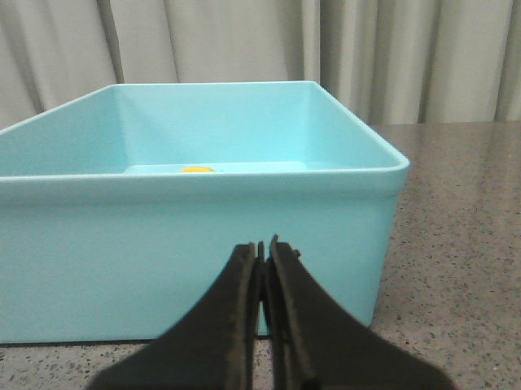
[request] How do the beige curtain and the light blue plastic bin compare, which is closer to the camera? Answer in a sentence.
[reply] Depth-wise, of the beige curtain and the light blue plastic bin, the nearer is the light blue plastic bin.
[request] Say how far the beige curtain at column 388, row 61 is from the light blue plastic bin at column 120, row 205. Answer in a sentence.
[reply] Between the beige curtain at column 388, row 61 and the light blue plastic bin at column 120, row 205, the distance is 607mm.
